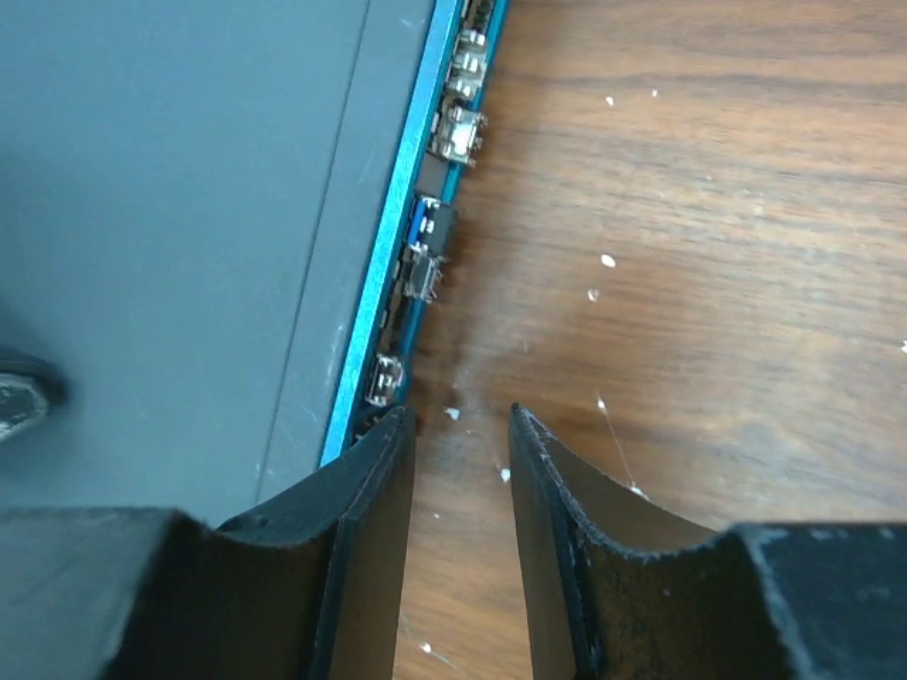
sideways offset of the bent metal mounting ear seen at (33, 388) from fingertips: Left: 0.127 meters.
depth to the bent metal mounting ear seen at (33, 388): 0.164 meters.
